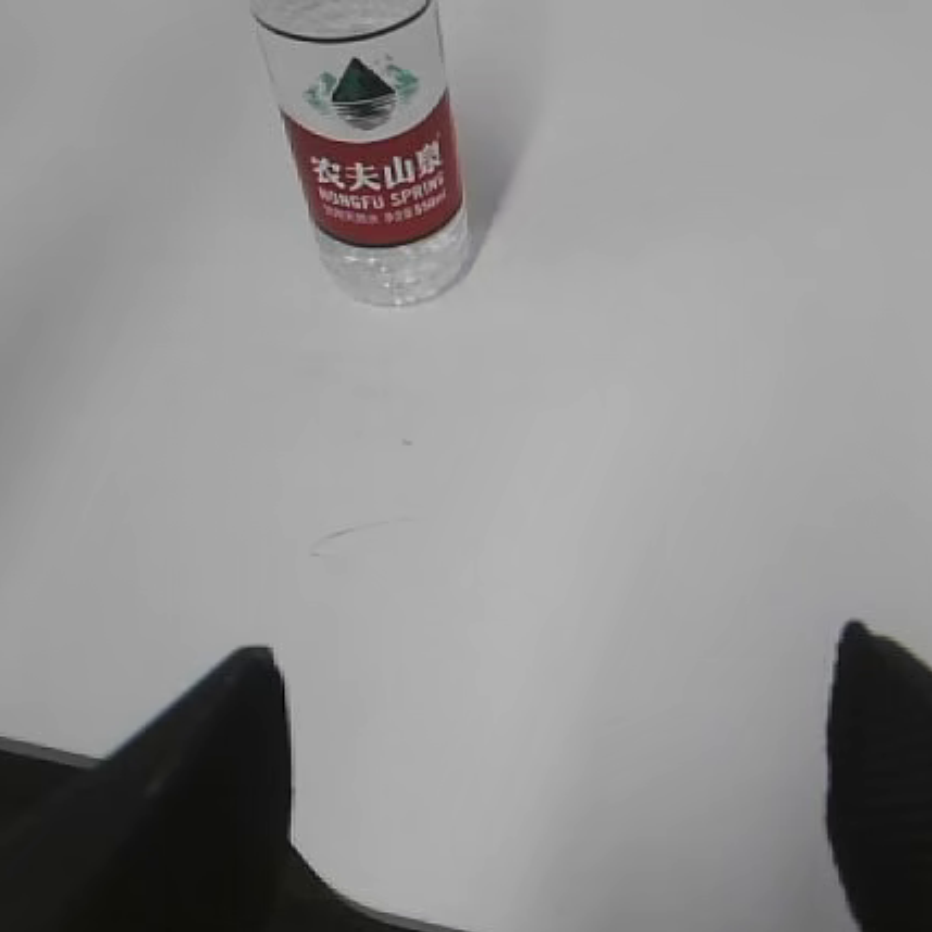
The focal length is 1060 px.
<question>Before grasping the bottle @ (372, 153), should you move the gripper right? True or false?</question>
<answer>False.</answer>
<question>How far does the arm still need to advance before the fingertips are even with the bottle @ (372, 153)? Use inches. No need to be exact. Write numbers in words.</question>
<answer>Twelve inches.</answer>
<question>Find the gripper-frame vertical offset from the pointing axis to the bottle @ (372, 153). Use inches. No need to be exact. Write numbers in words.</question>
<answer>One inch up.</answer>
